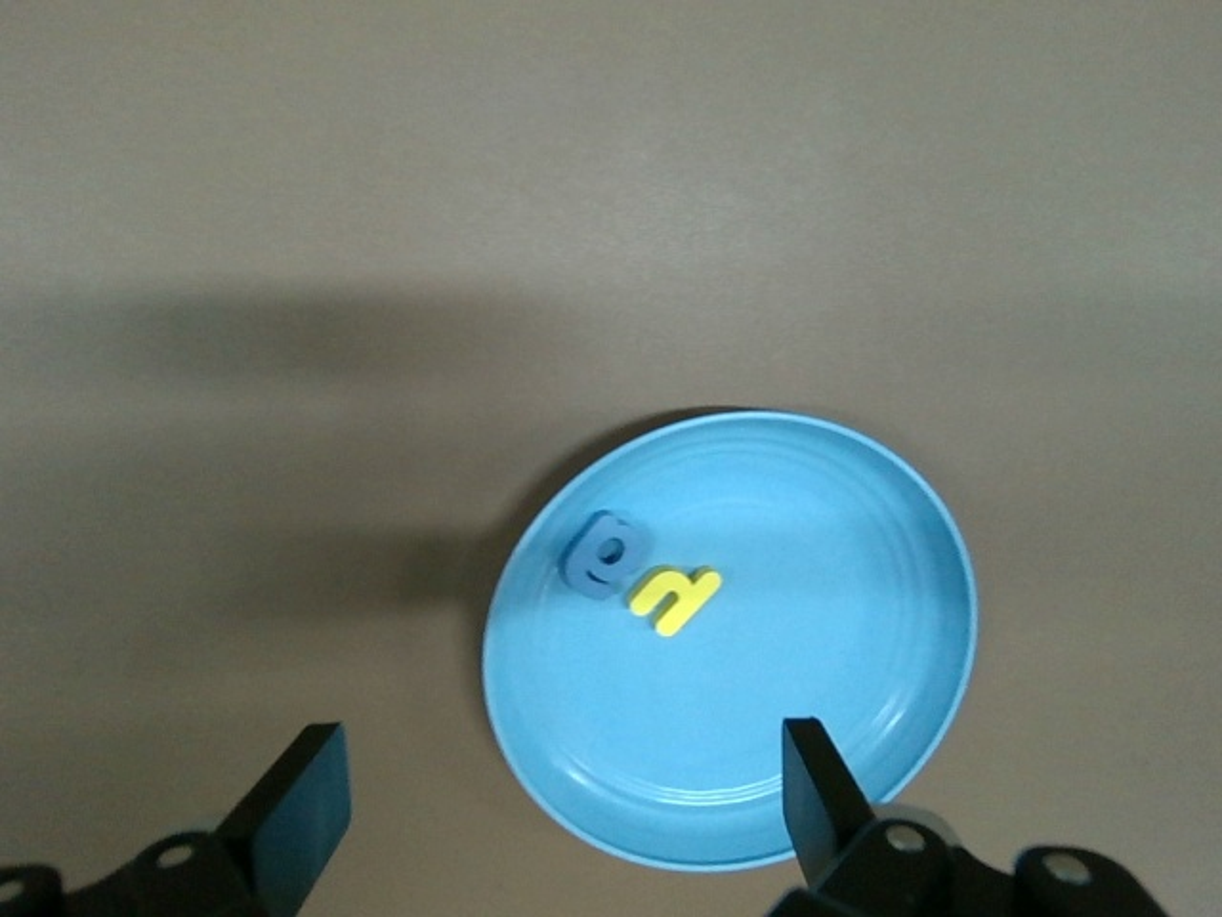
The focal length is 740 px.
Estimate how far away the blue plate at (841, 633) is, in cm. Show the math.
Actual span ≈ 19.5 cm
Opposite edges: (507, 762), (950, 514)
Span in pixels = sqrt((950 - 507)^2 + (762 - 514)^2) = 508 px
Distance = focal length * actual span / span in pixels = 740 * 19.5 / 508 = 28.4 cm
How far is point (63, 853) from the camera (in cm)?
29.6
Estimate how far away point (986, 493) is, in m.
0.311
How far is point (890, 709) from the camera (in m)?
0.317
